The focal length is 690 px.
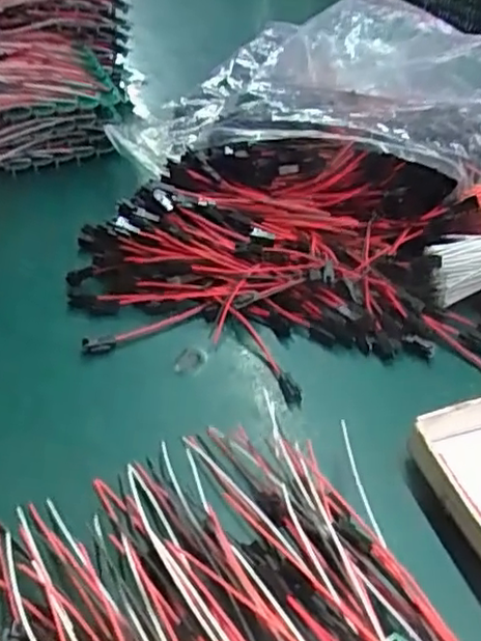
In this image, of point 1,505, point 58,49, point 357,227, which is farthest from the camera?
point 58,49

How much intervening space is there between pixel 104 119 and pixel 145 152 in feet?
0.16

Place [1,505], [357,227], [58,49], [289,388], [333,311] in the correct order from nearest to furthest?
[1,505], [289,388], [333,311], [357,227], [58,49]

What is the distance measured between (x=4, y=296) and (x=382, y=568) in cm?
30.7

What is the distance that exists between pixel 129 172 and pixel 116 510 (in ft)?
1.19

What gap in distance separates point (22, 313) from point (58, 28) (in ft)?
1.19

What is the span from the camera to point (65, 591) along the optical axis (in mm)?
278

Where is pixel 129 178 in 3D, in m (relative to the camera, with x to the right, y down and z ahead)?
(-0.096, -0.122, 0.600)

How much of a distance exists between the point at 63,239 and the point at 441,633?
37.3 centimetres

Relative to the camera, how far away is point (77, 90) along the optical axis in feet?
1.91

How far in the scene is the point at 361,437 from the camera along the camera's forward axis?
376 millimetres

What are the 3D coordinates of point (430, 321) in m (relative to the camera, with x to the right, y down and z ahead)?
(0.117, 0.000, 0.418)

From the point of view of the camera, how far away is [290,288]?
43.6 centimetres

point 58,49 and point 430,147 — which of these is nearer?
point 430,147

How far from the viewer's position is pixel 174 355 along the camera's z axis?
0.41 metres

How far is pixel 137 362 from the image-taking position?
40.2cm

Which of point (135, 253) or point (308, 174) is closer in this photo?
point (135, 253)

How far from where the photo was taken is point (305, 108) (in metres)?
0.51

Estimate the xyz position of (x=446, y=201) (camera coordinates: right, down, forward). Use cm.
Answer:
(13.3, -7.7, 43.9)

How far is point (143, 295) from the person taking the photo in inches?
17.59

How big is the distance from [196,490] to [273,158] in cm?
27.7

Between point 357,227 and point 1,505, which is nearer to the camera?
point 1,505

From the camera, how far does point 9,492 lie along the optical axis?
1.091ft
